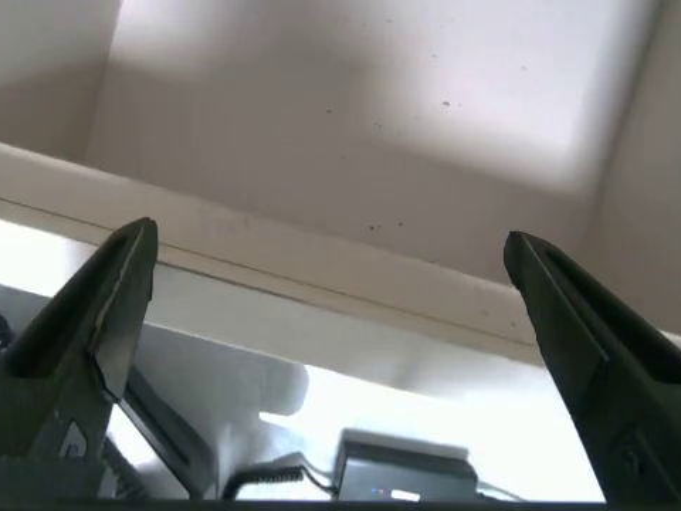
**Does pixel (168, 382) sit beyond the 100 cm mark from the camera?**
No.

**Range to pixel (474, 456)?**
About 68.9 cm.

**What's the camera's distance to pixel (260, 400)?**
About 65.5 cm.

**From the camera, how far is pixel (199, 403)?**
About 64.5 cm.

**Pixel (538, 488) is how far from the camera?**
About 69.7 cm.

